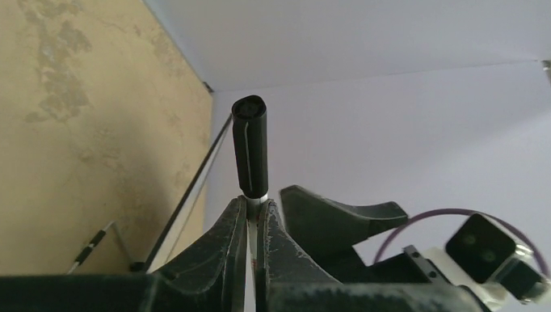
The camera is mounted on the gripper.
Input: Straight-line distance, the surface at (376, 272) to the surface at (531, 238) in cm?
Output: around 73.3 centimeters
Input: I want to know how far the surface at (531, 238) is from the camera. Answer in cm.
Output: around 78.3 centimeters
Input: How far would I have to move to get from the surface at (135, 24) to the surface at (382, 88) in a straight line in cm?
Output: around 66.1 centimeters
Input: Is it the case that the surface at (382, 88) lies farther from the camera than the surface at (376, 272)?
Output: yes
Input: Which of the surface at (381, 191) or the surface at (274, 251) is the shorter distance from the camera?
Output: the surface at (274, 251)
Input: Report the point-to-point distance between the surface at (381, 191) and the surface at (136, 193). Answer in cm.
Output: around 58.3 centimeters
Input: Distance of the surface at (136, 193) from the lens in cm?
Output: around 62.5 centimeters
